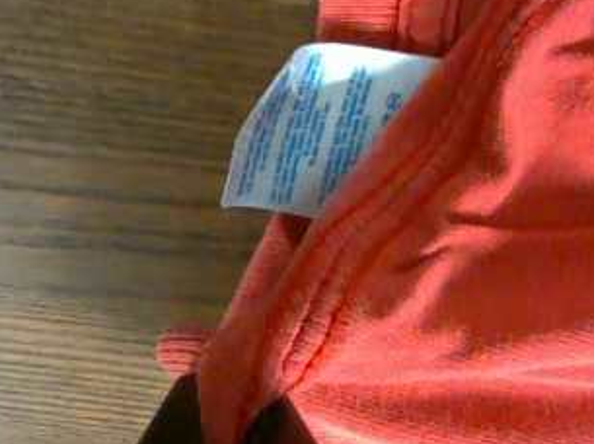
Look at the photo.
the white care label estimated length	3.7 cm
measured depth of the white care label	11.7 cm
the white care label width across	2.2 cm
